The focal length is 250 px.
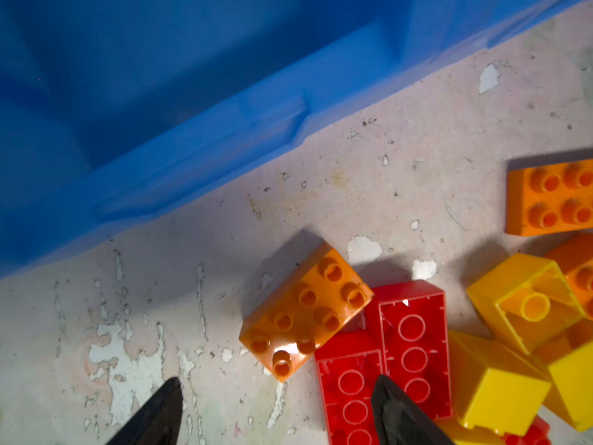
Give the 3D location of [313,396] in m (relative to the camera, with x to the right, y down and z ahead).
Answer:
(0.009, 0.097, 0.144)

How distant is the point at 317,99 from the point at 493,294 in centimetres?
12.1

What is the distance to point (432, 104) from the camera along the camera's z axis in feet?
0.432

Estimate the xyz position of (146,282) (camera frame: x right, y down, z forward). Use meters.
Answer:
(-0.083, 0.031, 0.129)

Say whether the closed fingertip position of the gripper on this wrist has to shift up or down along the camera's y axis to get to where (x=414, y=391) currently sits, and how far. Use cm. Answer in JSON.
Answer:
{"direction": "down", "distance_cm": 2.6}

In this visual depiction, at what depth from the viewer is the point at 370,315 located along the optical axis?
0.133m

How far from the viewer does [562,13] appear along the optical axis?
13.2cm

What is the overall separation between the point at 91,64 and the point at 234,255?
0.357 ft

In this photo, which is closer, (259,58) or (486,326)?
(259,58)

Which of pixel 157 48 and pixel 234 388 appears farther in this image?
pixel 234 388

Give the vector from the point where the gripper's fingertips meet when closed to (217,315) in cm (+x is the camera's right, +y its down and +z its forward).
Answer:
(-3.8, -0.7, 4.3)

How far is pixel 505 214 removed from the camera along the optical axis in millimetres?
141

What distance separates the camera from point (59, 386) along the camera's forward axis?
5.17 inches

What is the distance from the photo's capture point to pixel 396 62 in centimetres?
7.4

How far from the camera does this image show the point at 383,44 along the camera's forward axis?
73 mm

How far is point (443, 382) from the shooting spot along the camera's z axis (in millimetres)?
126

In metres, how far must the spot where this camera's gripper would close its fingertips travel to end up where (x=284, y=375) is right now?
0.031

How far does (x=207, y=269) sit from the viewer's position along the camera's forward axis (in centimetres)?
13.1

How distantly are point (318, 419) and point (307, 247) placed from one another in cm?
10.0

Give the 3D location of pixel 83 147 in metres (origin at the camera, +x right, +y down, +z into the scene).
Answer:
(-0.106, -0.035, 0.118)

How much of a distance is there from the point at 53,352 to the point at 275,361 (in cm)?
13.1

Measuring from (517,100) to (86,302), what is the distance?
0.802 ft

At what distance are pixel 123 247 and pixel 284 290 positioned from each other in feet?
0.292

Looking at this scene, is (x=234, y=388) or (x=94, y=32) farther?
(x=234, y=388)

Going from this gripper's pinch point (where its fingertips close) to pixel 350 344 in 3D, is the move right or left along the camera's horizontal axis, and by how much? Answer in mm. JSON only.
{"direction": "right", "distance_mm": 35}
